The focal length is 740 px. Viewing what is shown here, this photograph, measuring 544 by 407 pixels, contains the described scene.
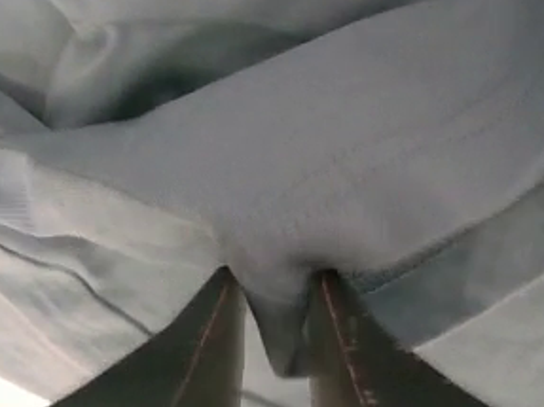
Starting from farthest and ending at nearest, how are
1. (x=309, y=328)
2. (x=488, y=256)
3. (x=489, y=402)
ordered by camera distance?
1. (x=488, y=256)
2. (x=309, y=328)
3. (x=489, y=402)

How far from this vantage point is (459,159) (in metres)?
0.15

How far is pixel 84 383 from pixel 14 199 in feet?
0.41

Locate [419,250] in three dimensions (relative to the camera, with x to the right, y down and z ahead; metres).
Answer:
(0.031, 0.010, 0.157)

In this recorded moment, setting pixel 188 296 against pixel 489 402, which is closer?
pixel 489 402

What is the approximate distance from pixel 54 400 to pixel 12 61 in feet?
0.51

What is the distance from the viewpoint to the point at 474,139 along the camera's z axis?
0.15 metres

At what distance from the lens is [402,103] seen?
0.15 m

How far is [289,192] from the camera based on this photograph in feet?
0.49

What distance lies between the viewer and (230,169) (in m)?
0.15

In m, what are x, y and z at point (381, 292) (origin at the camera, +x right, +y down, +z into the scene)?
(0.026, 0.021, 0.173)

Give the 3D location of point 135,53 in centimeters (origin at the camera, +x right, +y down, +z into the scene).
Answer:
(-3.6, -4.0, 19.5)

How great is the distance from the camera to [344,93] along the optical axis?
15.7cm

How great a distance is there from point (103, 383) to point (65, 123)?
13.3cm

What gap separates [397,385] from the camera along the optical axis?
0.288 feet

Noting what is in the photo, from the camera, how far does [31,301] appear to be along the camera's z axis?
8.87 inches

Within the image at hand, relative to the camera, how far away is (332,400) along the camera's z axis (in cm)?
11.1

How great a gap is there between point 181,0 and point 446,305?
0.330 ft

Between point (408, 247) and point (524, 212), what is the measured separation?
0.03 meters

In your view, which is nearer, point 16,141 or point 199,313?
point 199,313

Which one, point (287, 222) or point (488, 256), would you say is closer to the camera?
point (287, 222)

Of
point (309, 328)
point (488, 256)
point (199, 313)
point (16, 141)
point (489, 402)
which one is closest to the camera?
point (489, 402)

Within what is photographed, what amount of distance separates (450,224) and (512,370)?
8.5 centimetres
